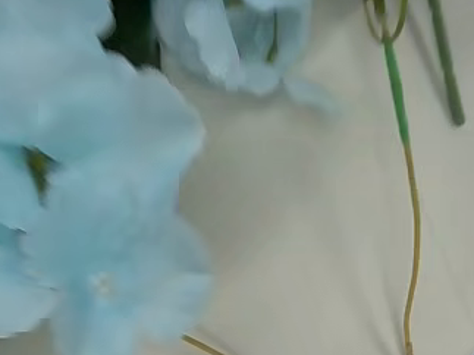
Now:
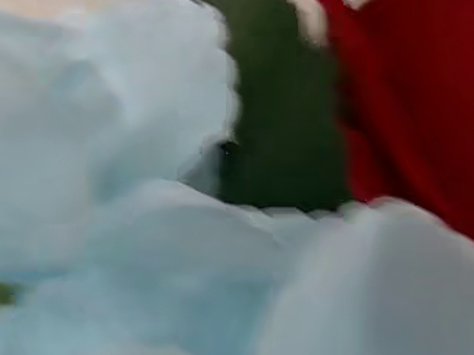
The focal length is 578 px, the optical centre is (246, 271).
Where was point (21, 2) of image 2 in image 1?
out of view
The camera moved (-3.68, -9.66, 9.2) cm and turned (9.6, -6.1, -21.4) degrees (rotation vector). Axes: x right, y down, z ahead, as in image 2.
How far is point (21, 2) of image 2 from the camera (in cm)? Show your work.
Same point in image 1: out of view, so can't triangulate
Depth ~ 10.1 cm
